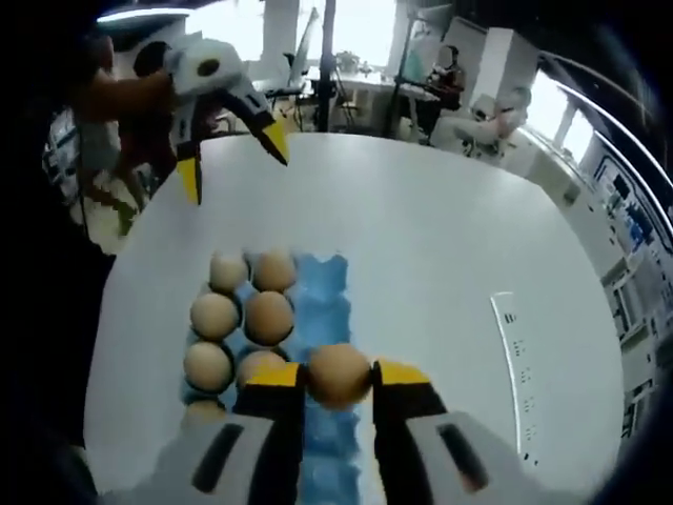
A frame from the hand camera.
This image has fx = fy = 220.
> Looking at this photo, is the spot at (x=401, y=210) or the spot at (x=322, y=411) farther from where the picture was taken?
spot at (x=401, y=210)
> Could you estimate how far the spot at (x=168, y=281) is from the camera (cm)? Just the number.
20.6
> depth check: the spot at (x=427, y=153) beyond the spot at (x=202, y=121)? True or false?
true
> closer to camera: the spot at (x=498, y=221) or the spot at (x=198, y=401)?
spot at (x=198, y=401)
> I need the actual distance from the spot at (x=498, y=221) to the spot at (x=198, y=401), not the on-screen one. Answer in cm. Just the number.
52.4
